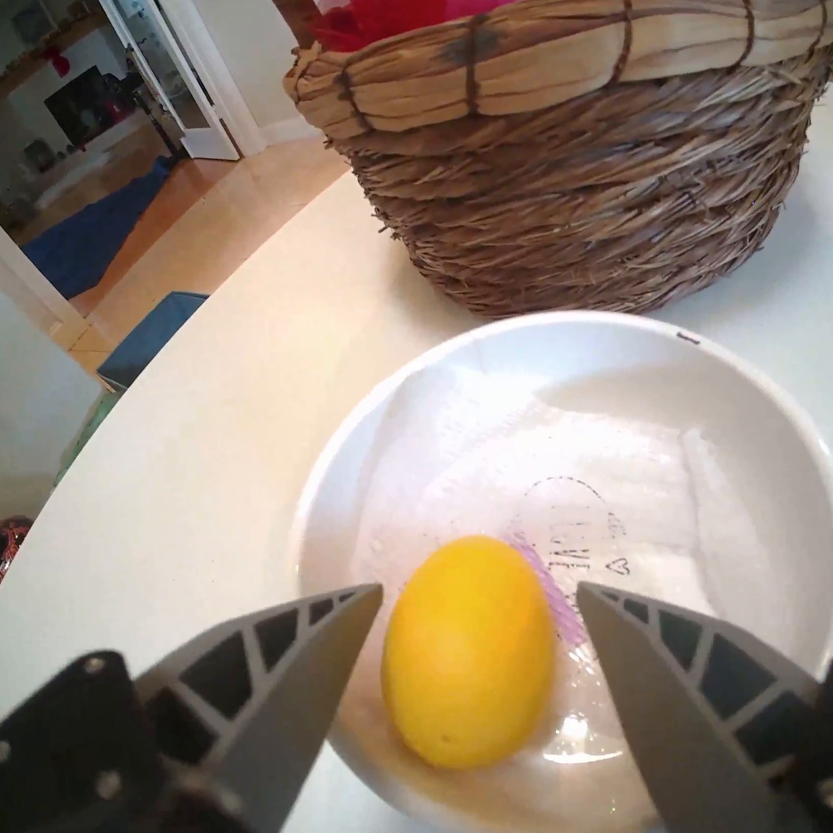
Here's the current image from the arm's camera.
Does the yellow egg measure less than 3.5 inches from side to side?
yes
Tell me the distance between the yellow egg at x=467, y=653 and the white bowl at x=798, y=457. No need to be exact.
4 inches
